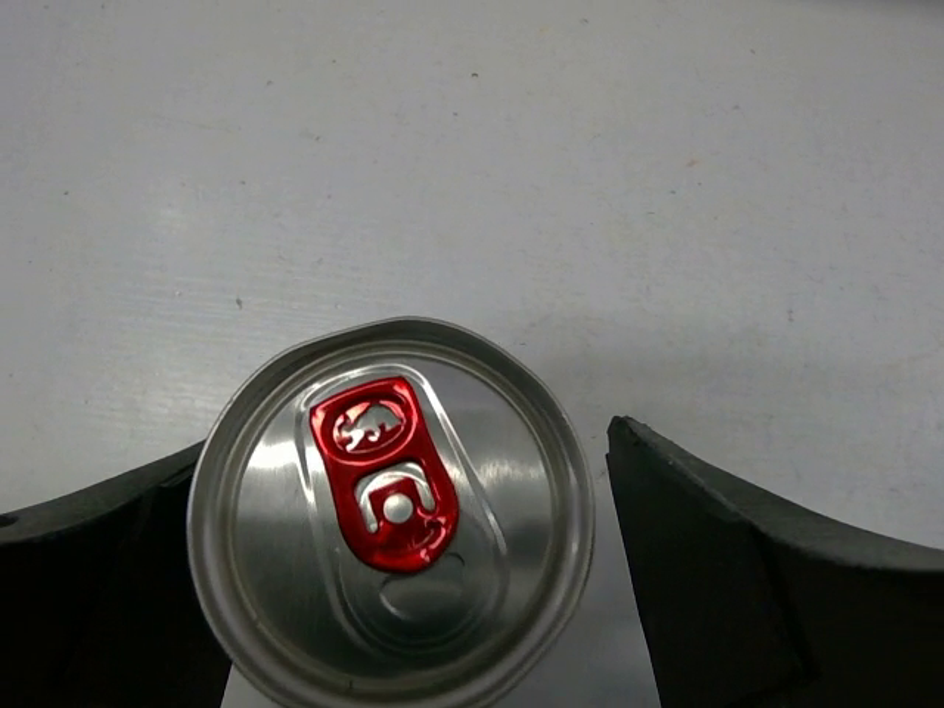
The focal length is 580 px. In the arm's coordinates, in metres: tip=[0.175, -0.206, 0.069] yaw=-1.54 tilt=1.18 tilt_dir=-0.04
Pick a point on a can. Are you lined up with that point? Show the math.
Can: pixel (391, 509)
Where the gripper would land if lowered straight down: (446, 426)
Offset right in the picture ≈ -0.016 m
Offset up in the picture ≈ -0.025 m
Picture right, in the arm's axes = (cos(yaw), sin(yaw)) = (cos(-1.54), sin(-1.54)) = (0.031, -1.000)
Picture up, in the arm's axes = (-sin(yaw), cos(yaw)) = (1.000, 0.031)
Move = offset right * picture right + offset up * picture up = -0.016 * (0.031, -1.000) + (-0.025) * (1.000, 0.031) = (-0.025, 0.015) m
Target = tip + move = (0.175, -0.206) + (-0.025, 0.015) = (0.150, -0.191) m
Length of the move = sqrt((-0.025)^2 + 0.015^2) = 0.029 m
Lined up (within 0.02 m)? 0.029 >= 0.02, so no
